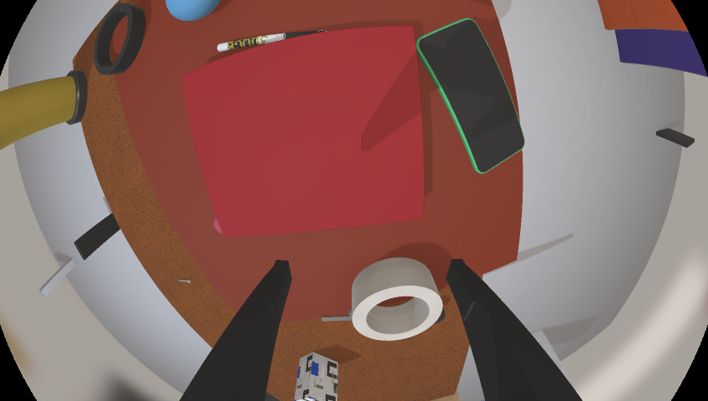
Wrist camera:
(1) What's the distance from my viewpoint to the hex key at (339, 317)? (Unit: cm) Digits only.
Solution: 30.9
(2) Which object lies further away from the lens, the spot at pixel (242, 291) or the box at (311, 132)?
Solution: spot at pixel (242, 291)
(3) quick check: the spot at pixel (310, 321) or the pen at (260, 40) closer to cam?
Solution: pen at (260, 40)
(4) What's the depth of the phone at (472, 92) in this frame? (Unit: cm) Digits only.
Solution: 18.4
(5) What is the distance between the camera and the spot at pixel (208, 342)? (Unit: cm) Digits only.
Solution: 37.0
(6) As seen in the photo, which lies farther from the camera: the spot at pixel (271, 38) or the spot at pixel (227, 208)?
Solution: spot at pixel (227, 208)
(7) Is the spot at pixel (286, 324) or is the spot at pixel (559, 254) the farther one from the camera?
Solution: spot at pixel (559, 254)
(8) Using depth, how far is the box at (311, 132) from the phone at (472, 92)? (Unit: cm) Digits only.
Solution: 15.3
